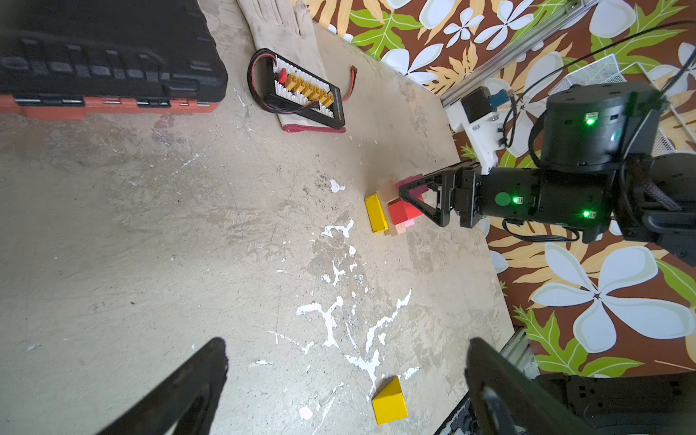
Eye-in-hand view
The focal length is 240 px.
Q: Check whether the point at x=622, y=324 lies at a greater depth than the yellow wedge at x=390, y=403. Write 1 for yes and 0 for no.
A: 1
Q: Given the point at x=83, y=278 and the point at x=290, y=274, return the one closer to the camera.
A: The point at x=83, y=278.
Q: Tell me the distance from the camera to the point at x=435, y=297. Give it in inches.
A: 18.8 inches.
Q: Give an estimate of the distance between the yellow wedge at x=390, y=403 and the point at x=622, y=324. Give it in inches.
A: 25.4 inches.
